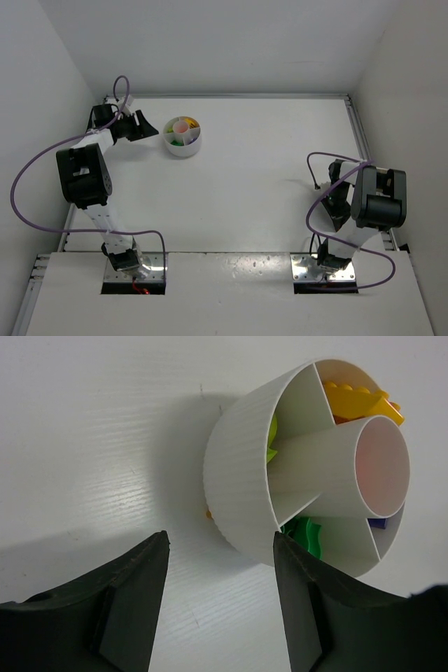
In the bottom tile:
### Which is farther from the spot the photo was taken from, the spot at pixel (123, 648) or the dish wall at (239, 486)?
The dish wall at (239, 486).

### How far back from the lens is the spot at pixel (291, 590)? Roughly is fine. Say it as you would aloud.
Eleven centimetres.

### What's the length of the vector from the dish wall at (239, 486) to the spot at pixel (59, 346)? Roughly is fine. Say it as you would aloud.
Fifteen centimetres.

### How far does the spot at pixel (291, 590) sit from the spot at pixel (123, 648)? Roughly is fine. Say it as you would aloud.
Six centimetres.

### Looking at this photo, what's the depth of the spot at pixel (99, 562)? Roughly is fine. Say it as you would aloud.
Twenty-one centimetres.

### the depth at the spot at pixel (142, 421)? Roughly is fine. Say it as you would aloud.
Twenty-three centimetres.

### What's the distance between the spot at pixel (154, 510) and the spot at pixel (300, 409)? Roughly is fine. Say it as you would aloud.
Thirteen centimetres.

